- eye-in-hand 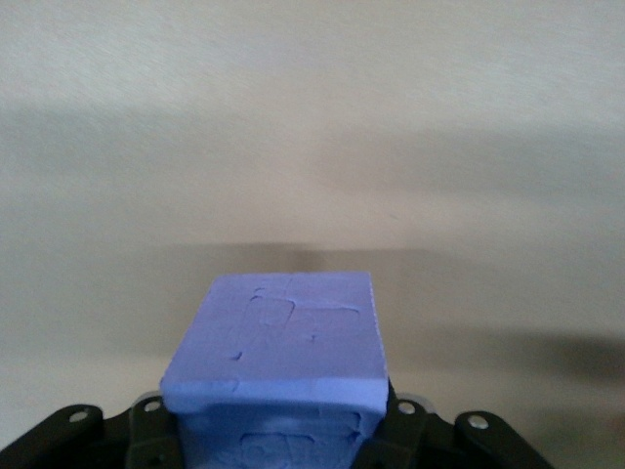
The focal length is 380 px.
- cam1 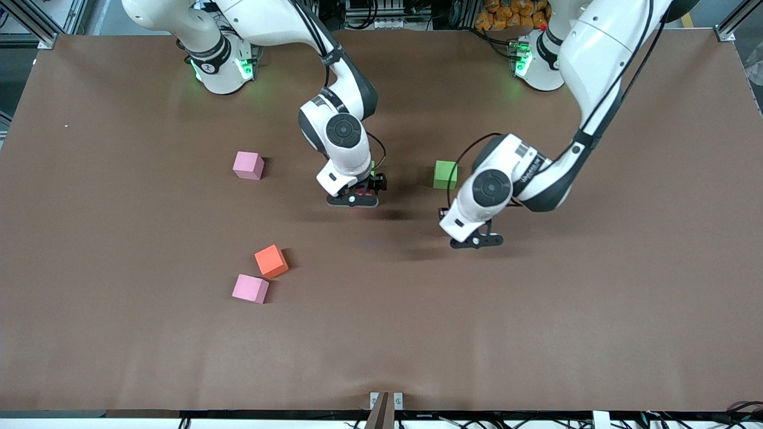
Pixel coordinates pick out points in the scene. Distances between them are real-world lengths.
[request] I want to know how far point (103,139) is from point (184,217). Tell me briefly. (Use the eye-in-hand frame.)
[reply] The estimated distance from point (184,217) to point (103,139) is 0.055 m.
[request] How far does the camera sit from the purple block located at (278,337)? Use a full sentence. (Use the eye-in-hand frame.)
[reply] In camera coordinates, the purple block located at (278,337) has a depth of 0.117 m.
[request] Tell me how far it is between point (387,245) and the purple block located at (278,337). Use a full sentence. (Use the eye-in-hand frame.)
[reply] The distance separating point (387,245) and the purple block located at (278,337) is roughly 0.100 m.
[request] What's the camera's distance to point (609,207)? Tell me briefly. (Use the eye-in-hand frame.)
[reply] The camera sees point (609,207) at a depth of 0.188 m.
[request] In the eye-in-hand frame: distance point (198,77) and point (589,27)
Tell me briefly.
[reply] Going straight from point (198,77) to point (589,27) covers 0.176 m.
